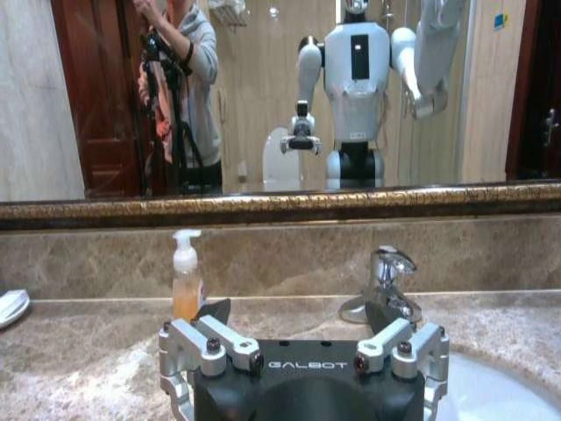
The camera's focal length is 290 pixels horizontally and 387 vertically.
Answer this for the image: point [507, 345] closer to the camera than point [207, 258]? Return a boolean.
True
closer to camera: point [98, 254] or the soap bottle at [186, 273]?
The soap bottle at [186, 273].
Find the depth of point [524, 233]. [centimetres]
Around 48.7 centimeters.
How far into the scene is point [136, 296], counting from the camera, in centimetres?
Around 55.3 centimeters.
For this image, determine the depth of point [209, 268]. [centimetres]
Around 53.5 centimeters.
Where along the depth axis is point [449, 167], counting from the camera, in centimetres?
Around 190.8 centimeters.
